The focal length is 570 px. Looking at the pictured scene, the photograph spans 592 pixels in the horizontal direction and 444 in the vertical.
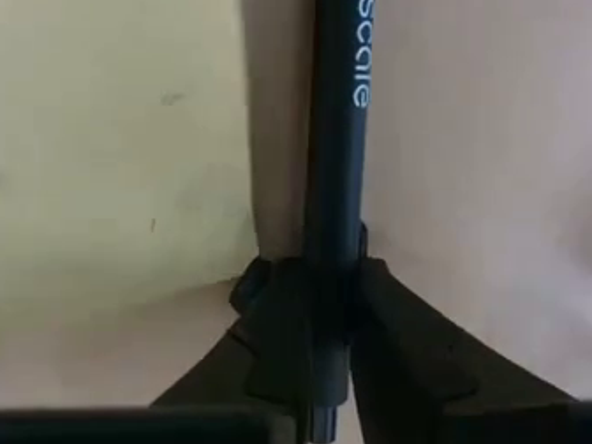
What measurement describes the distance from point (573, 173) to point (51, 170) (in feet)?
0.34

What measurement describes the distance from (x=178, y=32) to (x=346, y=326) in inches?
2.22

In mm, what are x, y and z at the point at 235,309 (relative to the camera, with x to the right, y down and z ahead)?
(-11, 16, 105)

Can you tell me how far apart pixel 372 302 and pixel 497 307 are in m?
0.05

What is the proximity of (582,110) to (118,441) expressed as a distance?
0.386ft

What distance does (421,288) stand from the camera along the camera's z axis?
11.9 centimetres

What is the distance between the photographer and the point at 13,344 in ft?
0.32

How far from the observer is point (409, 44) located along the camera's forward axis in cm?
10.3

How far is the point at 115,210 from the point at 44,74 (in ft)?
0.08

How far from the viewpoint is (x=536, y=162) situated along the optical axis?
0.12 m

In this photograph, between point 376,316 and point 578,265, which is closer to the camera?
point 376,316

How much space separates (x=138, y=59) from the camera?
92 mm

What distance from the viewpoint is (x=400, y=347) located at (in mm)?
72

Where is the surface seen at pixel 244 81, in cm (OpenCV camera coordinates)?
(-0.9, -2.4, 9.8)

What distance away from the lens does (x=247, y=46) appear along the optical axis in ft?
0.32

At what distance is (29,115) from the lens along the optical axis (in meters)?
0.09

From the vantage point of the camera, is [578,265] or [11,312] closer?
[11,312]

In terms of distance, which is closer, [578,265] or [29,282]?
[29,282]

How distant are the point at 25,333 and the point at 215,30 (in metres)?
0.06

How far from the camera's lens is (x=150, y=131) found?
9.4 cm

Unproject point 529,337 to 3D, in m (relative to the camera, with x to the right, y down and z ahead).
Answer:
(0.053, 0.026, 0.133)
